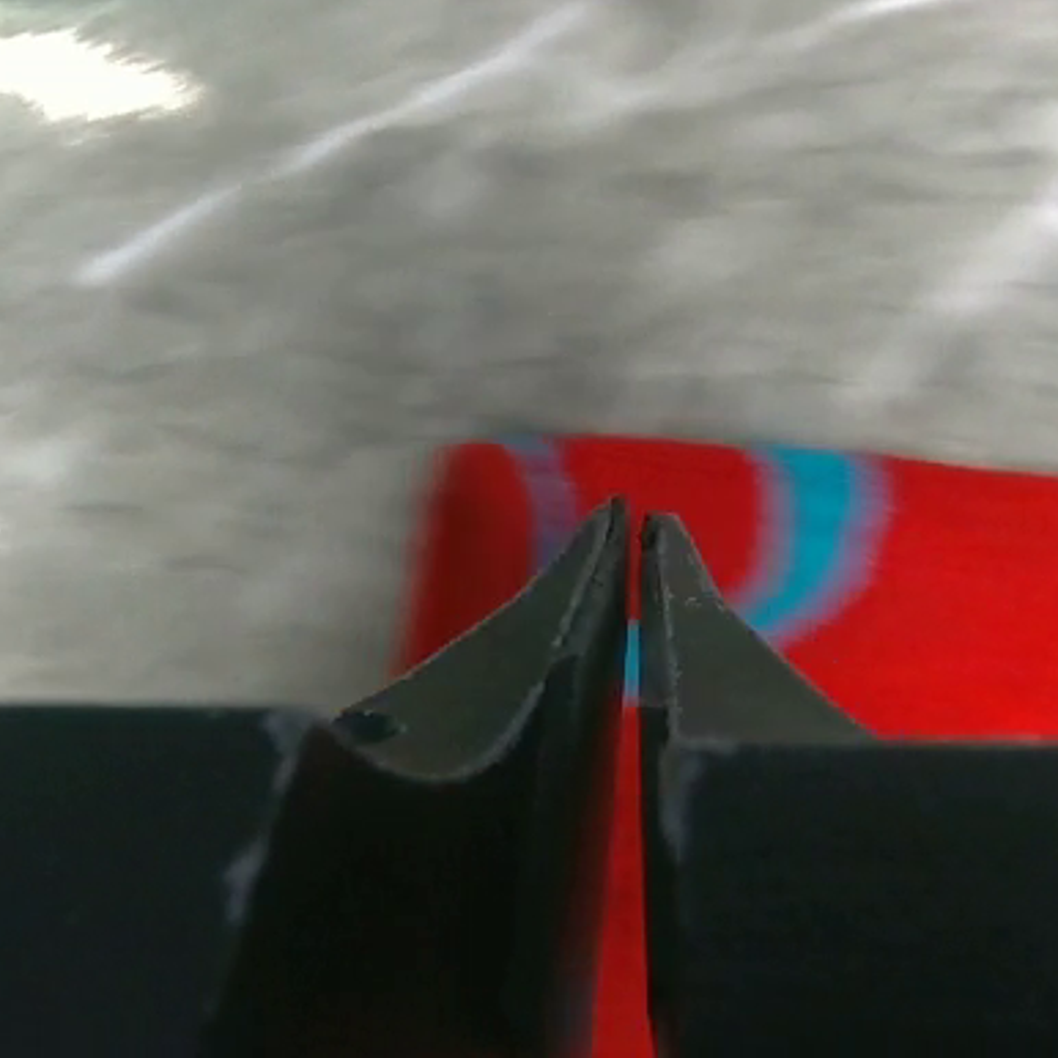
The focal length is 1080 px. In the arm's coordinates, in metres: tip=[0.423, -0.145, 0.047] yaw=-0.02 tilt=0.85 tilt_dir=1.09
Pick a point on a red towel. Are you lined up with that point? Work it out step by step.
Red towel: at (957, 604)
Spot straight below the gripper: (556, 489)
Gap right in the picture ≈ 0.084 m
Gap up in the picture ≈ -0.030 m
Picture right, in the arm's axes = (cos(yaw), sin(yaw)) = (cos(-0.02), sin(-0.02)) = (1.000, -0.020)
Picture up, in the arm's axes = (-sin(yaw), cos(yaw)) = (0.020, 1.000)
Move = gap right × picture right + gap up × picture up = 0.084 × (1.000, -0.020) + (-0.030) × (0.020, 1.000) = (0.083, -0.032) m
New position = tip + move = (0.423, -0.145) + (0.083, -0.032) = (0.506, -0.177) m
Length of the move = √(0.083² + (-0.032)²) = 0.089 m
Lined up (within 0.02 m)? 0.089 ≥ 0.02, so no
